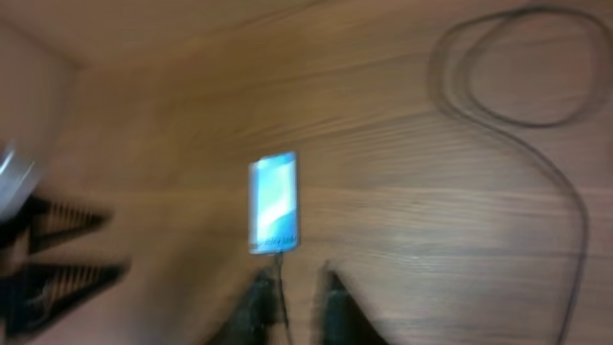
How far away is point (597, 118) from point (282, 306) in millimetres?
473

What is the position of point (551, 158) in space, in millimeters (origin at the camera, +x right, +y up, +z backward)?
(301, 15, -373)

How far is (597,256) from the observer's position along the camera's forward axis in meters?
0.331

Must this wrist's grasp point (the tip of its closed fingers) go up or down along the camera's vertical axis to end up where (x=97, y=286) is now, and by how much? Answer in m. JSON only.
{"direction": "down", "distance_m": 0.065}

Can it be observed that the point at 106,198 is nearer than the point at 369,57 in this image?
No

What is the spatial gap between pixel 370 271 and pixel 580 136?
305mm

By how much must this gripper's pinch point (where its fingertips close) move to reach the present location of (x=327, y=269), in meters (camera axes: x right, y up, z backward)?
(0.034, -0.108, -0.356)

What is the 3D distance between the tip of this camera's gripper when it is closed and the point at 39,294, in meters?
0.251

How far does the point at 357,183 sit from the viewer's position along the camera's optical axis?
468mm

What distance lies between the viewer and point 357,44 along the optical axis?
540 mm

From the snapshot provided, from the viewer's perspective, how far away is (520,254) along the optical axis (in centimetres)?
35.9

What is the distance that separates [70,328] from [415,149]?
0.765m

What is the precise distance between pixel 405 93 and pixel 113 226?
0.652 m

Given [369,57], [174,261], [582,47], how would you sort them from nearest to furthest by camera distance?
1. [582,47]
2. [369,57]
3. [174,261]

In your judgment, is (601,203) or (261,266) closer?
(601,203)

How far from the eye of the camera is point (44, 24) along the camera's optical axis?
80.1cm

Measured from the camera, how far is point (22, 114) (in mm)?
842

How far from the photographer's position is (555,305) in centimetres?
33.4

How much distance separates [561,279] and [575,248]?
37mm

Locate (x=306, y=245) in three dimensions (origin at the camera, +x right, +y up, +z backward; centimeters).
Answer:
(0.4, -11.4, -47.4)

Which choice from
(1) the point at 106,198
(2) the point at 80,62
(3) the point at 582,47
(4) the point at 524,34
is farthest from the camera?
(2) the point at 80,62

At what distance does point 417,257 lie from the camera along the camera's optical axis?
405mm

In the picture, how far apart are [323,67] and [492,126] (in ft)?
0.952

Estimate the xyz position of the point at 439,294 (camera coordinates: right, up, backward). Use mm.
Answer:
(168, -153, -383)

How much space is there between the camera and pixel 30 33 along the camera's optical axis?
84.6 cm

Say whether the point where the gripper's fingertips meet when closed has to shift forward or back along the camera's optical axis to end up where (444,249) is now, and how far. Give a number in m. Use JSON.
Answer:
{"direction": "forward", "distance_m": 0.299}

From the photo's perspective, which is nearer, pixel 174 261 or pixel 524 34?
pixel 524 34
